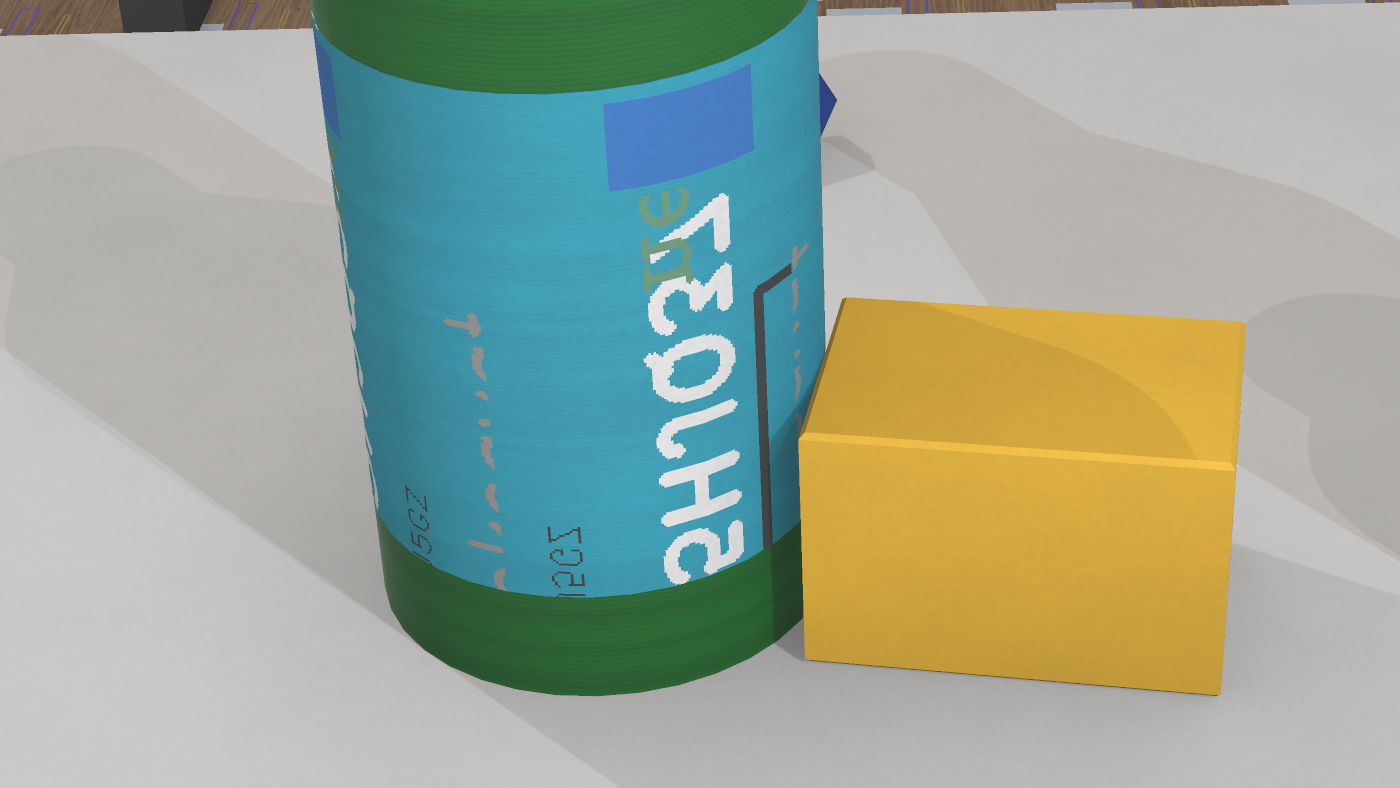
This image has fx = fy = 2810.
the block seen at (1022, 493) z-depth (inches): 12.9
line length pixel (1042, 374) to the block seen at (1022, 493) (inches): 0.7
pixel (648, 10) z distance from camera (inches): 11.7
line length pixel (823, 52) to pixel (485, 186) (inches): 7.8
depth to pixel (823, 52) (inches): 19.6
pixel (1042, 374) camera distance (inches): 13.3
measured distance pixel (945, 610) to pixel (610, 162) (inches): 2.9
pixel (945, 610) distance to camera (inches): 13.3
